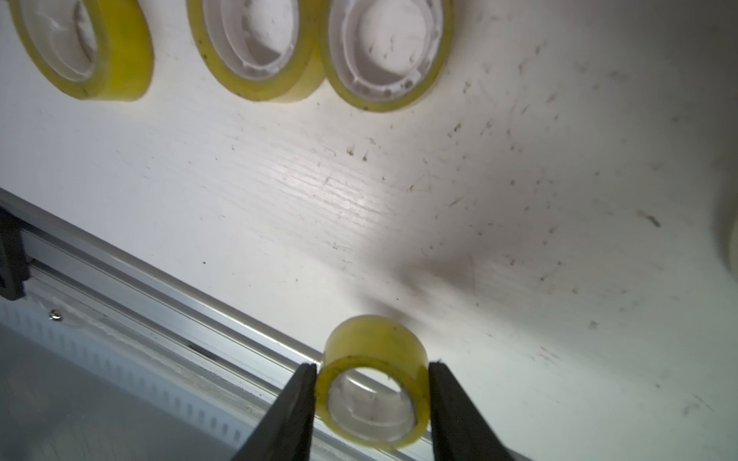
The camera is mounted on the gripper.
Sideways distance, fingertips to the gripped roll at (373, 339)? [centimetres]
0.1 centimeters to the right

in gripper frame, up/down to the gripped roll at (373, 339)? [centimetres]
1.8 centimeters up

